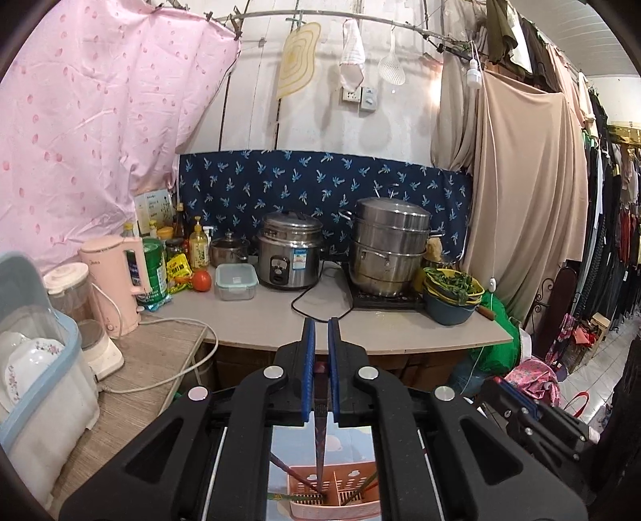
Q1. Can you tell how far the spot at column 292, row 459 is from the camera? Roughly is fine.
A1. 35 cm or so.

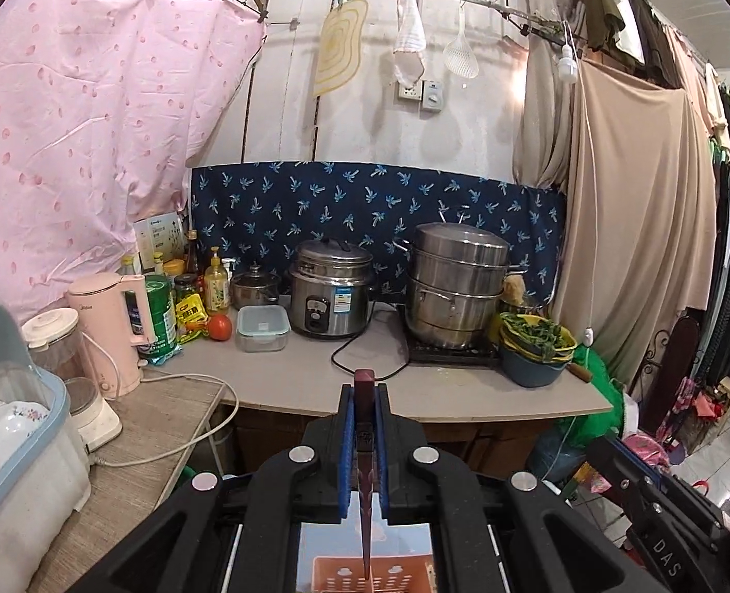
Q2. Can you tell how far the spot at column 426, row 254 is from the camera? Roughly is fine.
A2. 83 cm or so.

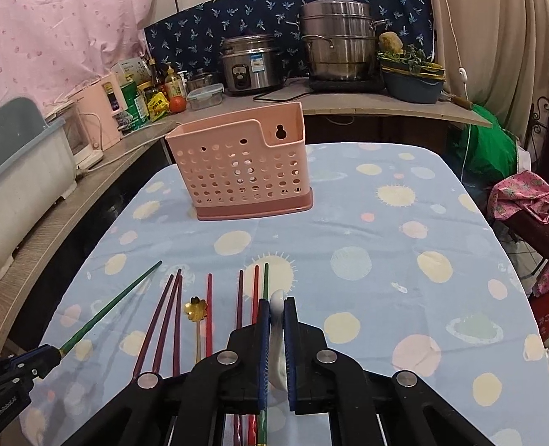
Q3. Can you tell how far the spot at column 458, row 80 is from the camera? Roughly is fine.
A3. 82 cm or so.

